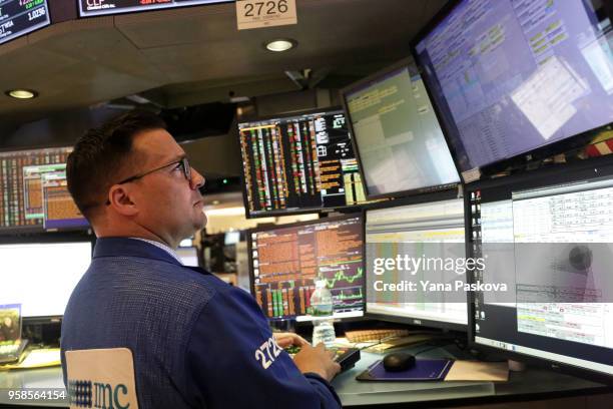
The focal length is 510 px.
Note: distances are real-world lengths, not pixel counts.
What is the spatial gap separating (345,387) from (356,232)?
0.69 meters

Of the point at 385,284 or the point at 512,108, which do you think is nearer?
the point at 512,108

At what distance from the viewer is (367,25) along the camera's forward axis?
5.91 feet

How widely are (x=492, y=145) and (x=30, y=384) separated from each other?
154 cm

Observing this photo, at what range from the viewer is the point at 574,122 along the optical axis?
3.52 feet

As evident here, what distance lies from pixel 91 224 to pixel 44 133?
1949mm

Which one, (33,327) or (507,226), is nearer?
(507,226)

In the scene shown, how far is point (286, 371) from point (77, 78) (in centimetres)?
172

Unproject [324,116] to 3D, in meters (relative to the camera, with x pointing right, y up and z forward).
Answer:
(0.07, 0.34, 1.97)

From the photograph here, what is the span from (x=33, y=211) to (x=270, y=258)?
114 cm

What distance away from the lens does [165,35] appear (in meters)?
1.75

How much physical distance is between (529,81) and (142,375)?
1013mm

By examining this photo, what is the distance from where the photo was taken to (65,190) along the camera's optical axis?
2252 millimetres

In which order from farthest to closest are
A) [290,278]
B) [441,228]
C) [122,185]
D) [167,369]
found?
[290,278] > [441,228] > [122,185] > [167,369]

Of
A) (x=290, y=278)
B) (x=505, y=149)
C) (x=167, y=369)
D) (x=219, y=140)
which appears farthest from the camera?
(x=219, y=140)

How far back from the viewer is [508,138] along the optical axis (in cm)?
127

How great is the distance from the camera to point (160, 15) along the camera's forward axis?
1.63 metres

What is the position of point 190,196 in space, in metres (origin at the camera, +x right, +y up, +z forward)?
(-0.26, 0.02, 1.16)

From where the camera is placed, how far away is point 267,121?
2027mm

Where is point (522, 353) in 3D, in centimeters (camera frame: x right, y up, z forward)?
(49, -34, 115)

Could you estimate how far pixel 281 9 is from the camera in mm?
1578

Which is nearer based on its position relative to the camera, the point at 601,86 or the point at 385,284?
the point at 601,86

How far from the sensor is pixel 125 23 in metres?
1.65
